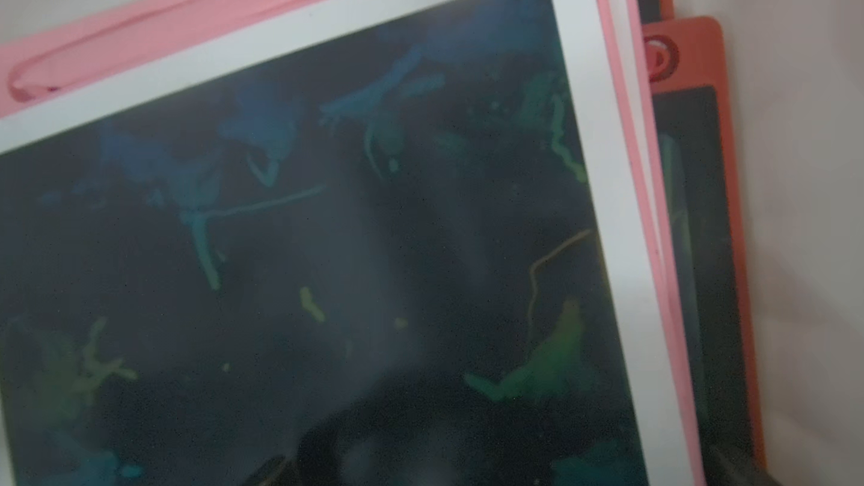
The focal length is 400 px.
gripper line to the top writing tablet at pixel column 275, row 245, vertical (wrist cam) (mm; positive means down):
-43
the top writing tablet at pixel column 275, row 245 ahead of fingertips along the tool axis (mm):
22
